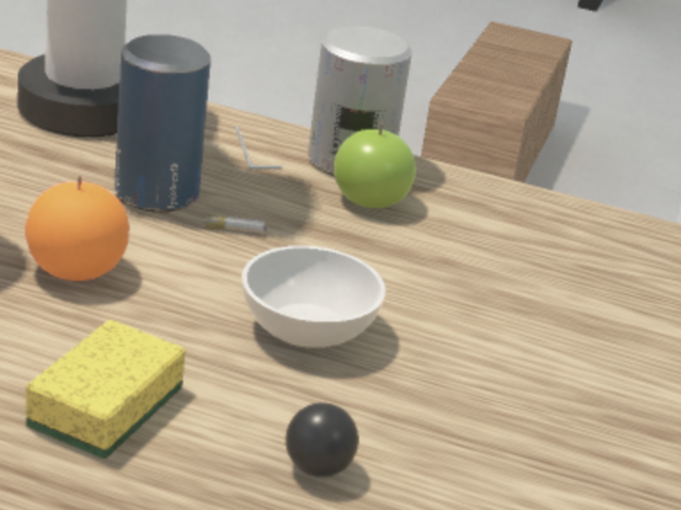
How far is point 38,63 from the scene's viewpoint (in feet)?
3.900

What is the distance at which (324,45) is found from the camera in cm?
111.2

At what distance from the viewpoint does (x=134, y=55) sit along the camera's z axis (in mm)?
1006

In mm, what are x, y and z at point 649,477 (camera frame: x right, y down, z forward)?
(189, 136, 850)

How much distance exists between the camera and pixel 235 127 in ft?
3.949

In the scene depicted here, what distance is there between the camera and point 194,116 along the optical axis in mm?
1029

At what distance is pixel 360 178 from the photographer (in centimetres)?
107.5

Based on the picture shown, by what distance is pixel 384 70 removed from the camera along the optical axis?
1.098m

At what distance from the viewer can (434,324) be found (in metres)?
0.971

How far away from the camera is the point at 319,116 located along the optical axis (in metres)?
1.135

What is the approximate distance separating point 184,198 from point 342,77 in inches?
6.36

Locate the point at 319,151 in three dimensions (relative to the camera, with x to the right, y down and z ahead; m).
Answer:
(-0.018, -0.085, 1.146)

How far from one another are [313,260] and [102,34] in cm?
30.4

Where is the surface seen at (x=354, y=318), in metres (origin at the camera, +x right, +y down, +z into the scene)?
(0.009, 0.041, 0.896)
